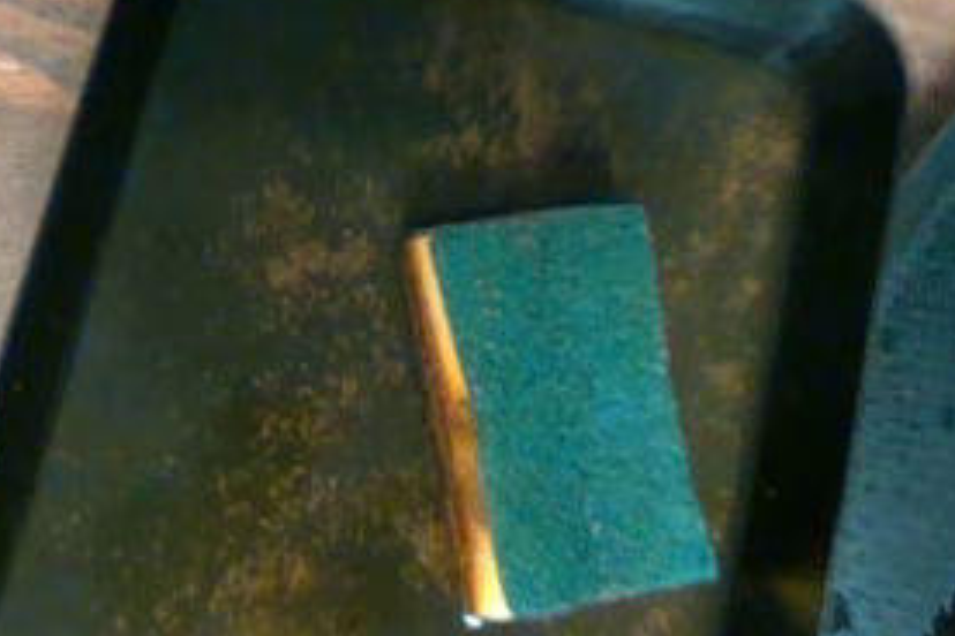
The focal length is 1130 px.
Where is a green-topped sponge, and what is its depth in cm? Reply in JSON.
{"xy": [579, 527], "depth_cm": 24.7}
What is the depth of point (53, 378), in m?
0.26
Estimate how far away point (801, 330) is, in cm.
28.5
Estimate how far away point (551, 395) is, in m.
0.25
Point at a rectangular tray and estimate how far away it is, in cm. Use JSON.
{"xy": [416, 46], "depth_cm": 29.2}
